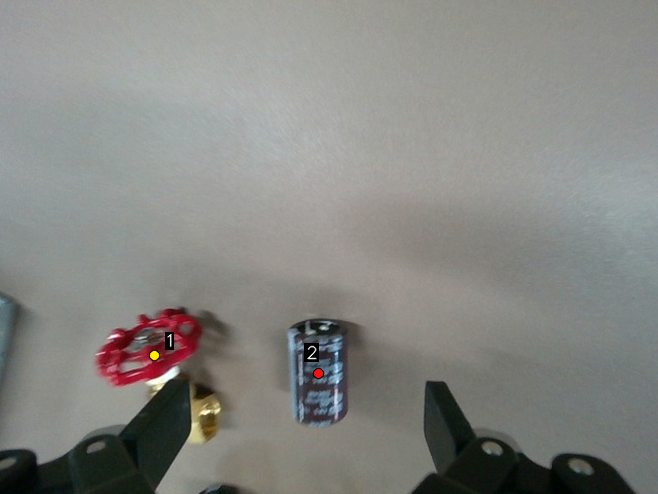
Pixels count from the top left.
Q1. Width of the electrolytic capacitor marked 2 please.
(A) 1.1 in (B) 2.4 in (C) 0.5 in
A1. A

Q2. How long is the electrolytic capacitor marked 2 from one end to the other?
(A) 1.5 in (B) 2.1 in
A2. B

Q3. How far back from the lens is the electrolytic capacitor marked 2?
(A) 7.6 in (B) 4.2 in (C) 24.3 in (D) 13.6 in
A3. A

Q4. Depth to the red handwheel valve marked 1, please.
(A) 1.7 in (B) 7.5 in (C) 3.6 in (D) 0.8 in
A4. B

